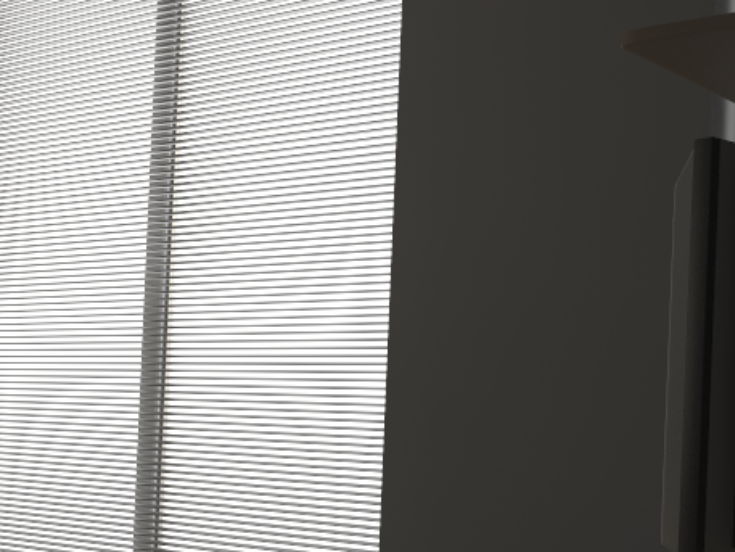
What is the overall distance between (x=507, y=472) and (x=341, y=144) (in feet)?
3.30

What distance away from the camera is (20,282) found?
4.58 metres

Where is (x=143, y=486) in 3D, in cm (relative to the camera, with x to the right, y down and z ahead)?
(-65, 61, 409)

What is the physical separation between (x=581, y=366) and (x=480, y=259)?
362mm

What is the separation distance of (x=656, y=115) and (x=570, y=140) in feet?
0.68

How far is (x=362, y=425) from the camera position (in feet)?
12.0

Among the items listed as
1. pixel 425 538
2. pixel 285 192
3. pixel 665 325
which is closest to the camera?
pixel 665 325

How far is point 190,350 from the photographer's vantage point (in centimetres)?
389

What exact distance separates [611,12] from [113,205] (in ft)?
5.45

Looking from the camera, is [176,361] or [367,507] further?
[176,361]

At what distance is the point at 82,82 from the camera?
4.33 m

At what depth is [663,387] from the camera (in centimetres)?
293

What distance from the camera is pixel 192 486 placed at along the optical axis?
12.6 ft

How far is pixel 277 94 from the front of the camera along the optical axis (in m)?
3.96

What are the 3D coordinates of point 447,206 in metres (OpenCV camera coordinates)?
(0.18, -0.16, 3.33)

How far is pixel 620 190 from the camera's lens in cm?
305

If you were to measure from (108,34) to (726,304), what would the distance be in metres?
3.43

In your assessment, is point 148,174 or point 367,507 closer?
point 367,507

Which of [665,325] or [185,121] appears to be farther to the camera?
[185,121]

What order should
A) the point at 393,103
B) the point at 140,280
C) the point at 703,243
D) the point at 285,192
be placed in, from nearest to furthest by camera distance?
the point at 703,243 → the point at 393,103 → the point at 285,192 → the point at 140,280

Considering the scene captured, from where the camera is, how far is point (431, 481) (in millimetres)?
3265

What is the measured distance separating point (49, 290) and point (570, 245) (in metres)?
1.83

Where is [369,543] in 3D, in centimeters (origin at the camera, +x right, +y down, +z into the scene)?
(0, 65, 344)
